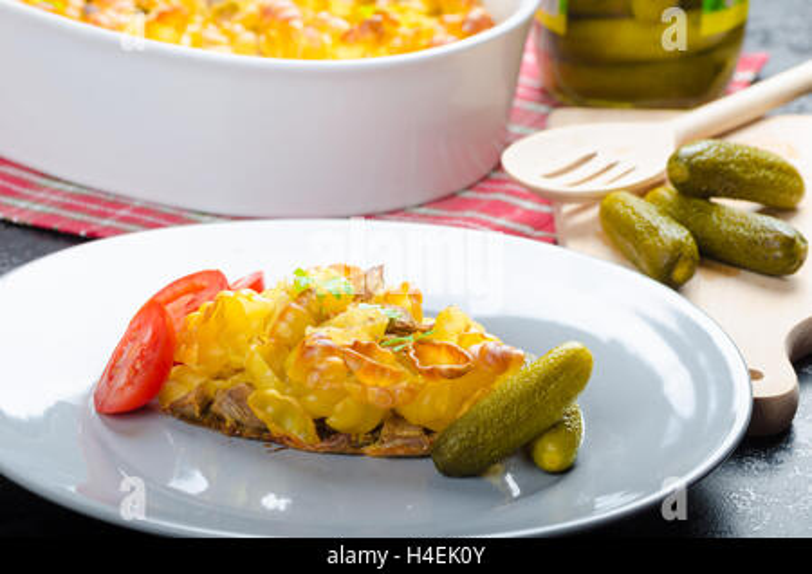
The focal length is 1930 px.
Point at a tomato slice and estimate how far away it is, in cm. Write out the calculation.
Pixel: (138, 363)
Opposite edges: (110, 414), (165, 309)
Size in pixels = √((165 − 110)² + (414 − 309)²) = 119 px
Actual size ≈ 3.9 cm
Depth = focal length × actual size ÷ size in pixels = 1930 × 3.9 ÷ 119 = 63.3 cm
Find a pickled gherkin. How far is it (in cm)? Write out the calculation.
Pixel: (735, 233)
Opposite edges: (646, 195), (803, 260)
Size in pixels = √((803 − 646)² + (260 − 195)²) = 170 px
Actual size ≈ 7.0 cm
Depth = focal length × actual size ÷ size in pixels = 1930 × 7.0 ÷ 170 = 79.5 cm
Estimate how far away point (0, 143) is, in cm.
92.9
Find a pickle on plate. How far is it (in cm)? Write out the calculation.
Pixel: (513, 412)
Opposite edges: (439, 470), (590, 354)
Size in pixels = √((590 − 439)² + (470 − 354)²) = 190 px
Actual size ≈ 6.1 cm
Depth = focal length × actual size ÷ size in pixels = 1930 × 6.1 ÷ 190 = 62.0 cm
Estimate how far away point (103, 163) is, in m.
0.886
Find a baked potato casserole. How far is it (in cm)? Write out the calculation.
Pixel: (307, 361)
Opposite edges: (116, 351), (516, 369)
Size in pixels = √((516 − 116)² + (369 − 351)²) = 400 px
Actual size ≈ 13.2 cm
Depth = focal length × actual size ÷ size in pixels = 1930 × 13.2 ÷ 400 = 63.7 cm
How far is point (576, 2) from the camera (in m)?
0.942
